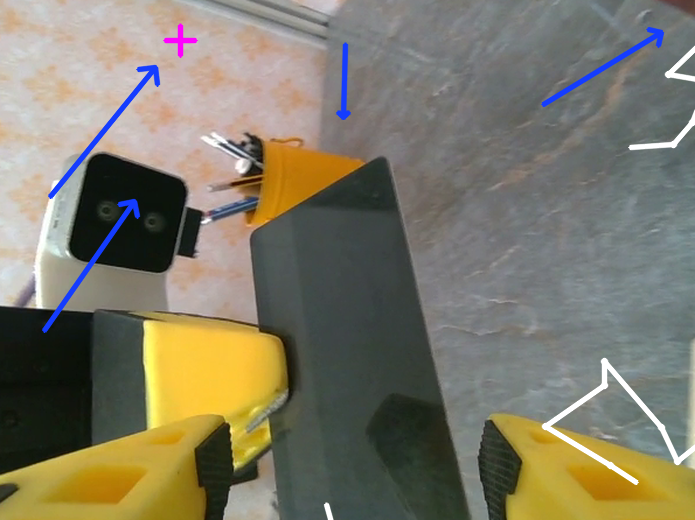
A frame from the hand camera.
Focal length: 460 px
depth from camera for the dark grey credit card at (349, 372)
It's 4.4 inches away.

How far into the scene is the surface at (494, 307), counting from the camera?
Somewhere near 12.0 inches.

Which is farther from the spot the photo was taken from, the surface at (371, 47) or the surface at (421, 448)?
I'd go with the surface at (371, 47).

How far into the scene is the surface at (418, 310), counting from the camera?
About 4.0 inches from the camera.

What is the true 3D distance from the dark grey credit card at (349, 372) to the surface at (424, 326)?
They're about 0.9 inches apart.

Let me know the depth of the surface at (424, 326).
About 4.0 inches from the camera.

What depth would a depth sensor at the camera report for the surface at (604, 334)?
Maybe 9.1 inches.

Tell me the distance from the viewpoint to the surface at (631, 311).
The surface at (631, 311) sits about 8.7 inches away.

